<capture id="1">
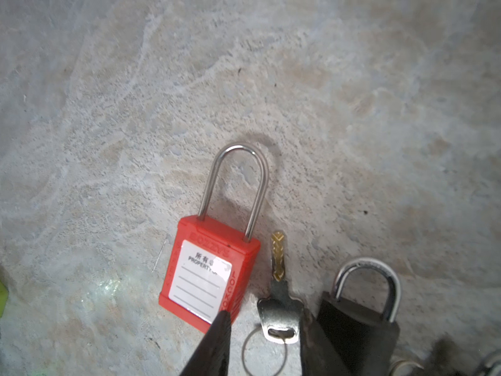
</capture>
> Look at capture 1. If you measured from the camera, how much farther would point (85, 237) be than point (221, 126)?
Roughly 36 mm
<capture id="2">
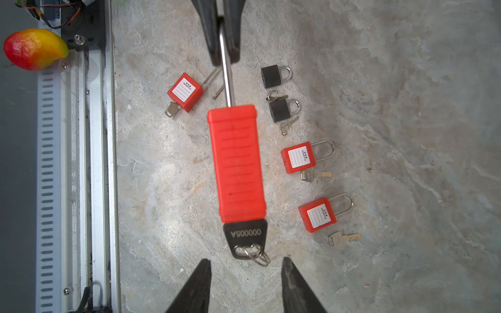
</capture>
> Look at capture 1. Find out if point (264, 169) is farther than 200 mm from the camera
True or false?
False
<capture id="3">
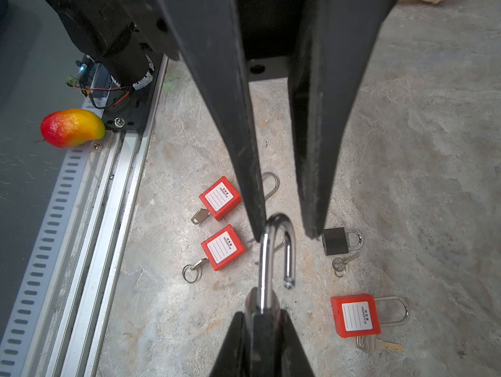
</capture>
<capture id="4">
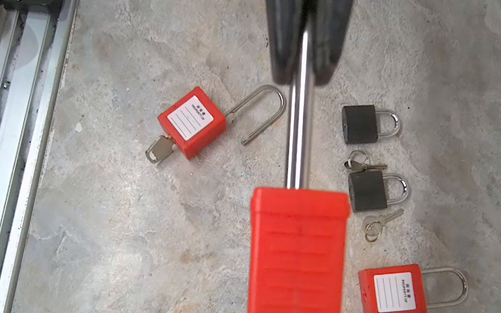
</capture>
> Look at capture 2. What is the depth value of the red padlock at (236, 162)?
Roughly 89 mm
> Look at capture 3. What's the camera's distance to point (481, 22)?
Roughly 371 mm
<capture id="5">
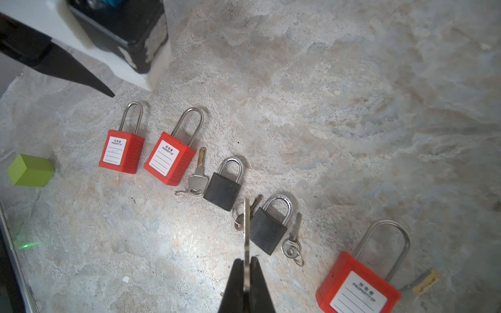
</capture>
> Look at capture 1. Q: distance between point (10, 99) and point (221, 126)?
Roughly 181 mm
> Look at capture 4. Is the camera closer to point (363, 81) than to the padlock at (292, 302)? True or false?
False
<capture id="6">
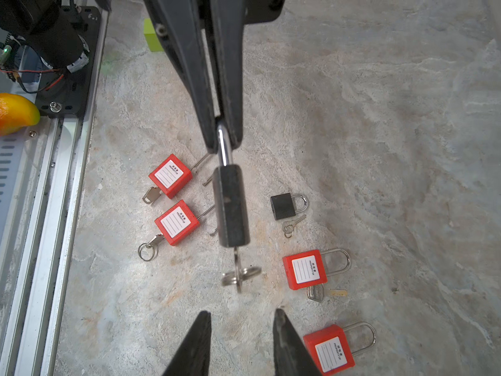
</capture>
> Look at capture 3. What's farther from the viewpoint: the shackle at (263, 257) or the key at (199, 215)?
The key
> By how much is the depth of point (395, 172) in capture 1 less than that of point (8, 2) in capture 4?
279 mm
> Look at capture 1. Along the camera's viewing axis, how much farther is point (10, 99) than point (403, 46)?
Roughly 87 mm
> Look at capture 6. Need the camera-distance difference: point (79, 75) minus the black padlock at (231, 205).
Roughly 254 mm
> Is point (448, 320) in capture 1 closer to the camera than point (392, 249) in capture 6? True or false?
True
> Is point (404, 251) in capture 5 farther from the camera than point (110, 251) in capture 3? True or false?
False
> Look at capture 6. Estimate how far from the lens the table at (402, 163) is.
Roughly 346 mm
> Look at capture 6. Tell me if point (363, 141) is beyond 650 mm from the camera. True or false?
False
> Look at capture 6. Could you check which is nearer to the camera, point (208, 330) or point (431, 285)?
Point (208, 330)
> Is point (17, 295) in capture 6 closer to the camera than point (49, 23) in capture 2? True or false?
True
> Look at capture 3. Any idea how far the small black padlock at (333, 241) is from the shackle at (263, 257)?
Roughly 225 mm
